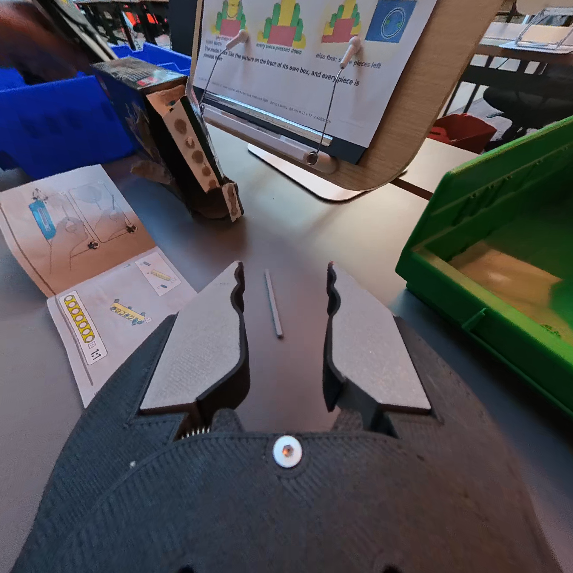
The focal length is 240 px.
the point at (372, 374) depth (from camera) - 7 cm.
direct distance the point at (113, 67)–the point at (326, 366) - 35 cm.
the point at (522, 49) depth value - 91 cm.
depth of the point at (532, 446) - 14 cm.
distance camera to the point at (326, 366) - 8 cm.
the point at (113, 67)-the point at (61, 149) closer to camera - The point at (113, 67).
